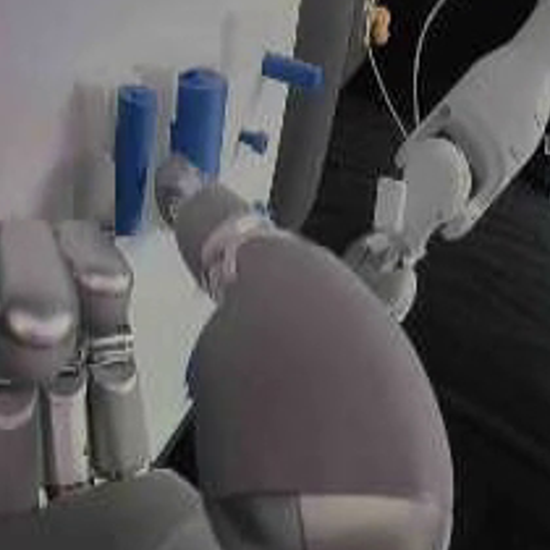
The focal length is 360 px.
Which one's further back, the spot at pixel (441, 213) or the spot at pixel (100, 19)? -> the spot at pixel (441, 213)
What's the camera's distance to the spot at pixel (430, 365)? -> 1186 mm
Give me the difference in range between the spot at pixel (436, 174) and the spot at pixel (158, 6), the first being farther. -> 258 mm
From the spot at pixel (436, 174), how far is the spot at pixel (441, 213)? -> 35 mm
